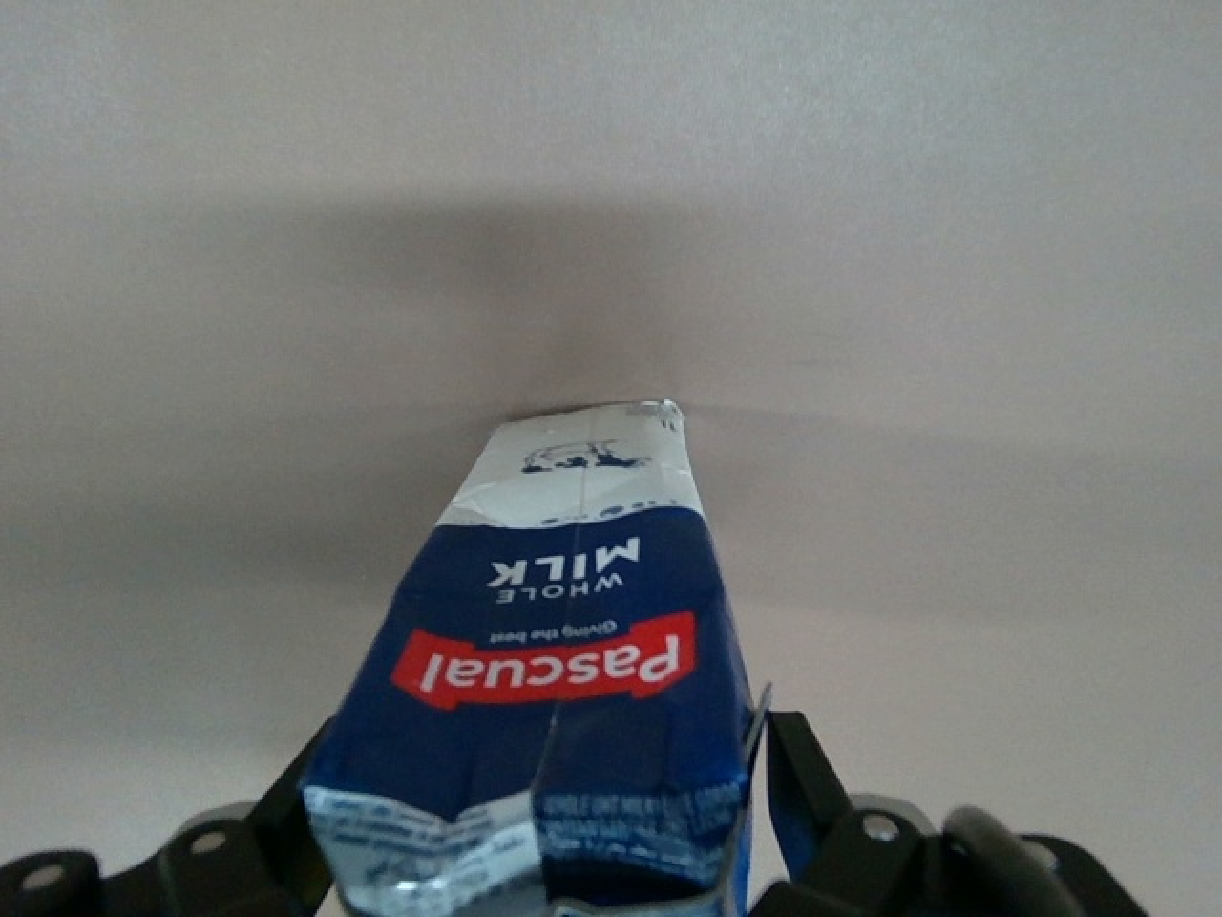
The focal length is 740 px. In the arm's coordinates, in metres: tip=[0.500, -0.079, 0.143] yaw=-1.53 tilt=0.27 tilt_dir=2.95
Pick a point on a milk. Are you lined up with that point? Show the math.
Milk: at (564, 652)
Going straight down, the gripper lands at: (608, 471)
Offset right in the picture ≈ 0.003 m
Offset up in the picture ≈ 0.033 m, after correcting for the viewing angle (in raw pixels, the point is below the landing spot)
Picture right, in the arm's axes = (cos(yaw), sin(yaw)) = (cos(-1.53), sin(-1.53)) = (0.041, -0.999)
Picture up, in the arm's axes = (-sin(yaw), cos(yaw)) = (0.999, 0.041)
Move = offset right × picture right + offset up × picture up = 0.003 × (0.041, -0.999) + 0.033 × (0.999, 0.041) = (0.033, -0.002) m
Goal = tip + move = (0.500, -0.079) + (0.033, -0.002) = (0.533, -0.081) m
Length of the move = √(0.033² + (-0.002)²) = 0.033 m
Lined up (within 0.02 m)? 0.033 ≥ 0.02, so no
